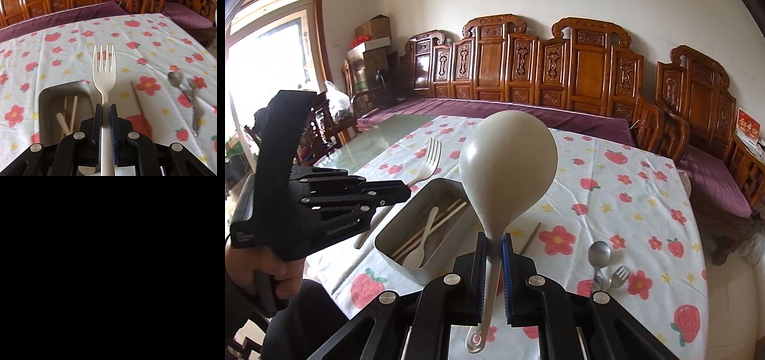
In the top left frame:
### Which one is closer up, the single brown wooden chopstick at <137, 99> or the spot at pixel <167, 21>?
single brown wooden chopstick at <137, 99>

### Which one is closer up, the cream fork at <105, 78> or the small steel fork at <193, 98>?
cream fork

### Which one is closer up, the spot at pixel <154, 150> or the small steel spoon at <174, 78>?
spot at pixel <154, 150>

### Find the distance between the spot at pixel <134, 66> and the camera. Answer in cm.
42.7

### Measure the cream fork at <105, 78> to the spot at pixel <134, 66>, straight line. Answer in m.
0.298

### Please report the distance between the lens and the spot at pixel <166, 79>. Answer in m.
0.391

